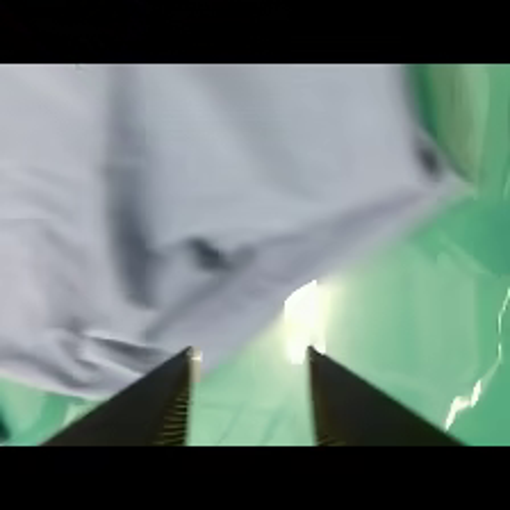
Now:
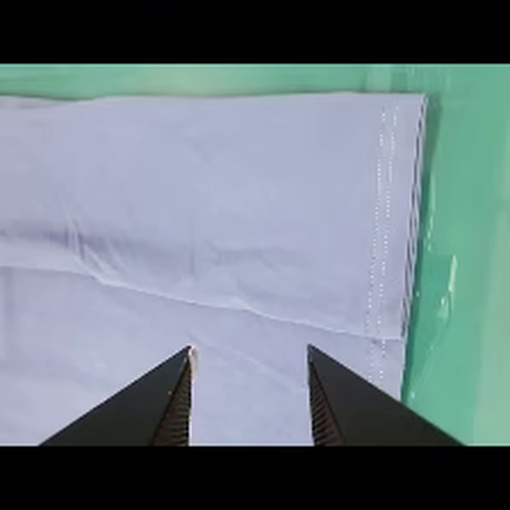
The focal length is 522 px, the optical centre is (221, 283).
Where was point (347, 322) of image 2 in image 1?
[379, 229]
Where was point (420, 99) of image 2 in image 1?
out of view
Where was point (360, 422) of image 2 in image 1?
on the gripper
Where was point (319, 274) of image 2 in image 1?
[335, 172]
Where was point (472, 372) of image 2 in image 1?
out of view
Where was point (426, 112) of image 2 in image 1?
out of view
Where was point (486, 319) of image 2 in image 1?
out of view
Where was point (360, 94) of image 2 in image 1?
out of view
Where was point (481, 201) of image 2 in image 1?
out of view
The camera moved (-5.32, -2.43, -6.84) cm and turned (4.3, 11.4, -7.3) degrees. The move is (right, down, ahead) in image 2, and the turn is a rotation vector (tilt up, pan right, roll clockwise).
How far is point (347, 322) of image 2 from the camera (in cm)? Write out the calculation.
Same point in image 1: (379, 229)
Lens distortion: small
Corrected for the turn = (379, 229) rotated by (-4.3, -11.4, 7.3) degrees = (273, 283)
Disparity in x = 273 - 347 = -74 px
Pixels from centre = 273 - 221 = 52 px
Depth = (focal length × move right - pixels from centre × move ahead) / disparity = (522 × (-5.32) - 52 × (-6.84)) / (-74) = (-2777.04 - (-355.68)) / (-74) = -2421.36 / (-74) = 32.7 cm
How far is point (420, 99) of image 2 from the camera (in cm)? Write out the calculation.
Same point in image 1: out of view, so can't triangulate
Depth by eye ≈ 29.9 cm
